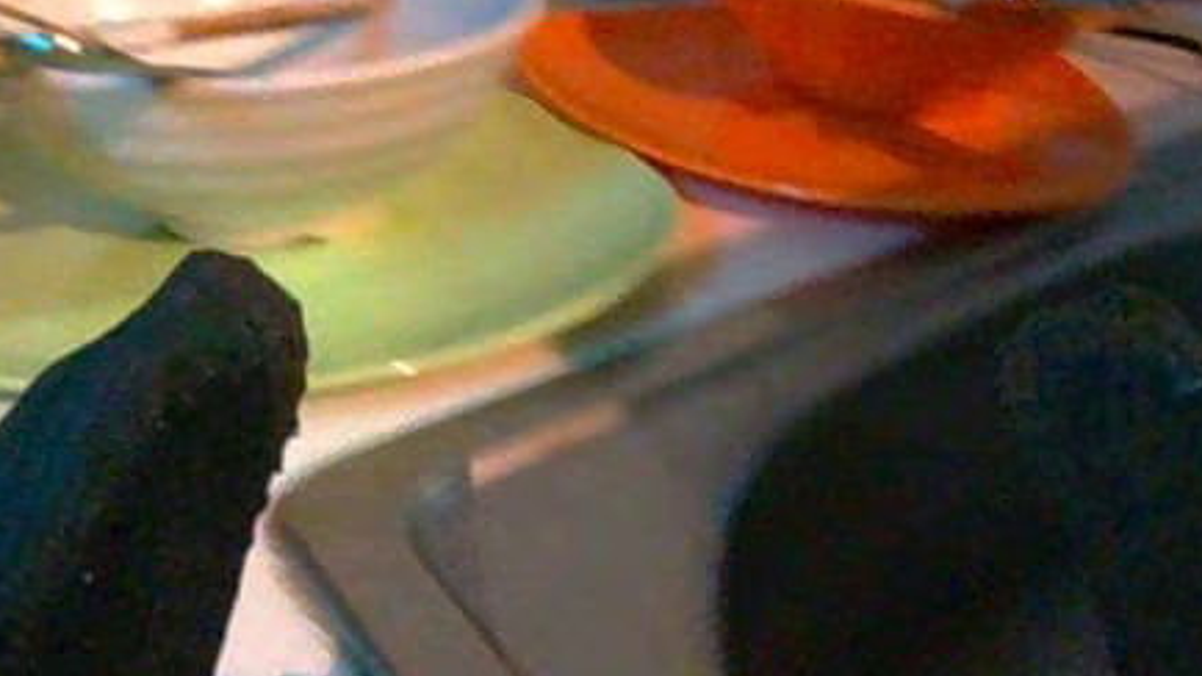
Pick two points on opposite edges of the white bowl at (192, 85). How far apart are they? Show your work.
True size ≈ 11.5 cm
Endpoints: (4, 85), (497, 85)
Size in the image = 497 − 4 = 493 px
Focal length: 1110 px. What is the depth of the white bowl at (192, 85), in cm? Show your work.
Depth = focal length × true size ÷ size in the image = 1110 × 11.5 ÷ 493 = 25.9 cm
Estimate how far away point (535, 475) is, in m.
0.232
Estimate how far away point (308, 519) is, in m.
0.216
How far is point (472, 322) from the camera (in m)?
0.264
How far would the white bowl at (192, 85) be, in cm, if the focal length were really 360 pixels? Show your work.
Depth = focal length × true size ÷ size in the image = 360 × 11.5 ÷ 493 = 8.4 cm
